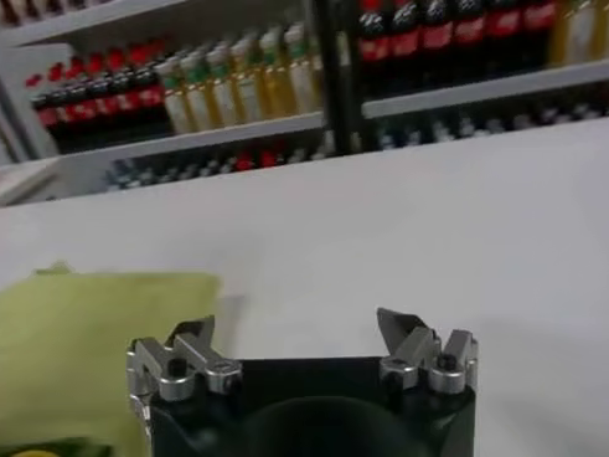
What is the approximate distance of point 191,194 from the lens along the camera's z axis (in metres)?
0.60

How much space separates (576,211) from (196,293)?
1.190 ft

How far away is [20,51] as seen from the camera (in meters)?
1.28

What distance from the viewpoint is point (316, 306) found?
1.148 ft

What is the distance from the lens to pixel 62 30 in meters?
1.06

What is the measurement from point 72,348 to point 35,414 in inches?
2.55

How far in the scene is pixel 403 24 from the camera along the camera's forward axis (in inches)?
37.75

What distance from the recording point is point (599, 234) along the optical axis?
35.9 cm

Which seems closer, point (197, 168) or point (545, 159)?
point (545, 159)

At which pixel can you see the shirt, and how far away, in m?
[48,354], 0.343 m

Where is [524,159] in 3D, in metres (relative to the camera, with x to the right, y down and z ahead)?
(0.257, -0.080, 0.491)

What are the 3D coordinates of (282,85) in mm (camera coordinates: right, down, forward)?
(-59, -370, 1066)

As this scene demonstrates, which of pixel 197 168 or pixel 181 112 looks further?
pixel 197 168

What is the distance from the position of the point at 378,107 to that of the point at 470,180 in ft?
1.95

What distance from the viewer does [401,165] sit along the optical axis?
1.772 feet

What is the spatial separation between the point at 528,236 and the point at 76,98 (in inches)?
48.06

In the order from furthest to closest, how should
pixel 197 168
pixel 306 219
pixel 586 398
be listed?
pixel 197 168 → pixel 306 219 → pixel 586 398

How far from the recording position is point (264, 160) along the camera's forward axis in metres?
1.20
